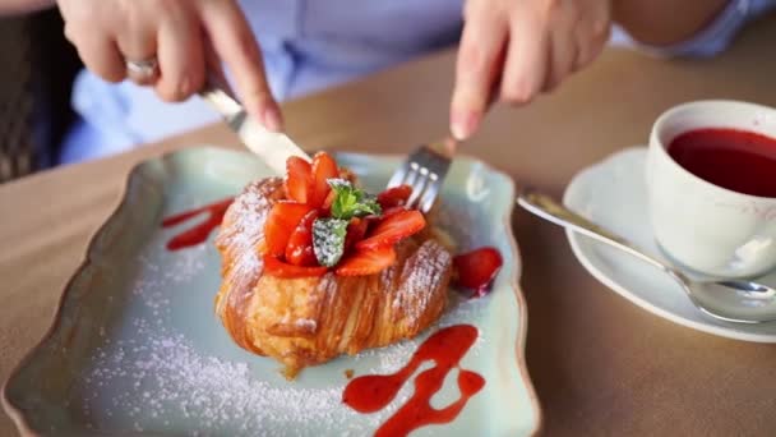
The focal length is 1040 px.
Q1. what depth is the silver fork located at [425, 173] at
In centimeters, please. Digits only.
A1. 60.0

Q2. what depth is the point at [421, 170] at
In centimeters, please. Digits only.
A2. 60.2

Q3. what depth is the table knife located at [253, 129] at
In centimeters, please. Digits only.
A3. 60.3

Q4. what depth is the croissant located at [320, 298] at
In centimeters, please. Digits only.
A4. 51.6

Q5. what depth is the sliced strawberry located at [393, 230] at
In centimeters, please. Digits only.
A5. 53.5

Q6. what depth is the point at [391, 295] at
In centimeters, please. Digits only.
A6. 53.4

